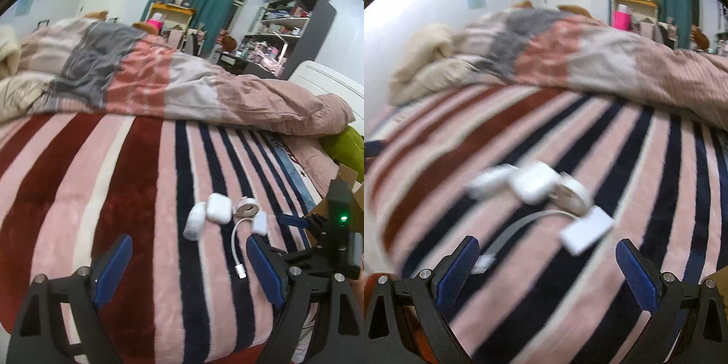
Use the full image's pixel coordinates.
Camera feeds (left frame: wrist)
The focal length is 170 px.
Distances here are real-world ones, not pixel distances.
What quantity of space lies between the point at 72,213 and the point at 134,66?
39.1 cm

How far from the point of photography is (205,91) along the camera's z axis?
1.449ft

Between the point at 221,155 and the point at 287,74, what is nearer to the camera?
the point at 221,155

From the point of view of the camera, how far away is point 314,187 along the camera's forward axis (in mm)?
472

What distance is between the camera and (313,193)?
446 millimetres

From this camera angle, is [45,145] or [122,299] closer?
[122,299]

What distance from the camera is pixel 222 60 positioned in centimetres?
176.3

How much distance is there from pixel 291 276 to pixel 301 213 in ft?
1.270

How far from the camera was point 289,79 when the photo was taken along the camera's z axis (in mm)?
1112

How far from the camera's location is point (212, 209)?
264 millimetres

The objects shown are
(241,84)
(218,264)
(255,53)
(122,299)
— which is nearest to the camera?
(122,299)

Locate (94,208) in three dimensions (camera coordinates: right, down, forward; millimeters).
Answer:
(-119, 34, 210)

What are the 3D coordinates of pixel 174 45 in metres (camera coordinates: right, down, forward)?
(-0.123, -1.888, 1.824)

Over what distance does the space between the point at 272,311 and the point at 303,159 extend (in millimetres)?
575

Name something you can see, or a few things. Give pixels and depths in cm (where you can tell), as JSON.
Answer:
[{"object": "short cable", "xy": [260, 224]}, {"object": "green plush", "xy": [349, 151]}, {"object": "white earbud case", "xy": [218, 207], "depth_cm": 26.8}, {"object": "pale tape roll", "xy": [247, 207], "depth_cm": 27.0}, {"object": "striped blanket", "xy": [106, 182], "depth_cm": 24.6}, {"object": "cardboard box", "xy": [363, 207]}]

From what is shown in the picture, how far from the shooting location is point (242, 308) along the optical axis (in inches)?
6.72

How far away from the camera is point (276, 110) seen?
47.4 centimetres

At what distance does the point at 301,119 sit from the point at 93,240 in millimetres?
673
